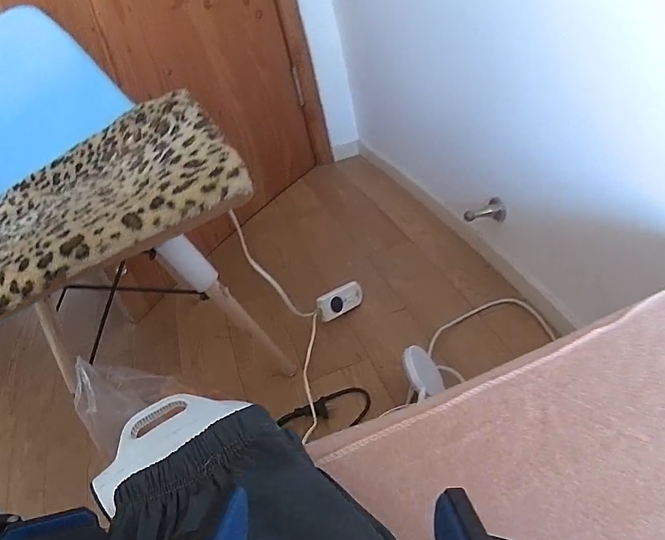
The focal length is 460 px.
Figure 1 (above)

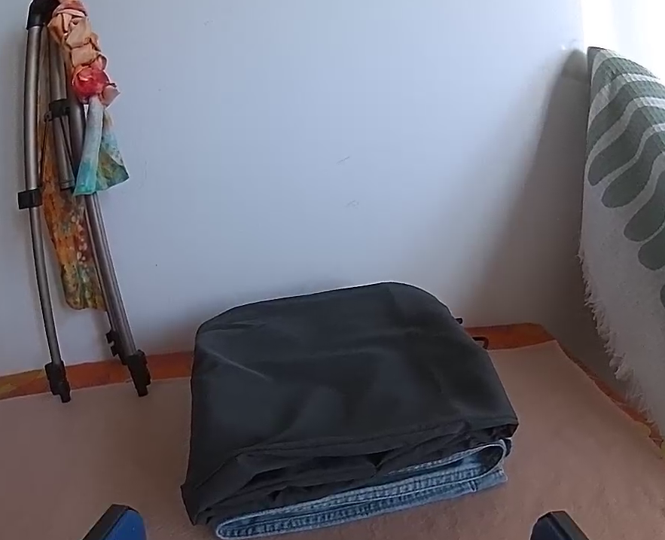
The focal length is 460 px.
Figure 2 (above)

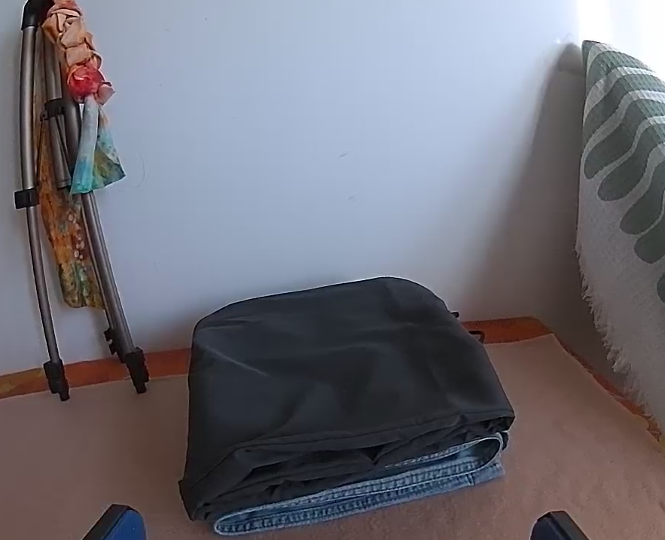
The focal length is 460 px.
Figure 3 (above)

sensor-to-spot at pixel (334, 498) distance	30.5 cm
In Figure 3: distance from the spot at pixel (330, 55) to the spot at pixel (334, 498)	48.3 cm
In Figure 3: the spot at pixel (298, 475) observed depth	28.8 cm
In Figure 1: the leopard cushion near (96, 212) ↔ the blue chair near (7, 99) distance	45.3 cm
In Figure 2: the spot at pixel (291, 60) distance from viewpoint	52.4 cm
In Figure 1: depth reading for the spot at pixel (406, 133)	112.3 cm
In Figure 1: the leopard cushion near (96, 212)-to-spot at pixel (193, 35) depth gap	60.3 cm
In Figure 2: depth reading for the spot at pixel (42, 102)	43.6 cm
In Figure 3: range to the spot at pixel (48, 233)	48.6 cm
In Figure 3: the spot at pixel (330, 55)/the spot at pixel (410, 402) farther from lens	the spot at pixel (330, 55)
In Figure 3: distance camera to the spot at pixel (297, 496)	29.1 cm
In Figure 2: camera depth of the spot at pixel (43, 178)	45.2 cm
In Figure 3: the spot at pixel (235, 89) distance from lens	52.7 cm
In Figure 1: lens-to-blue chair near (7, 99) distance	61.5 cm
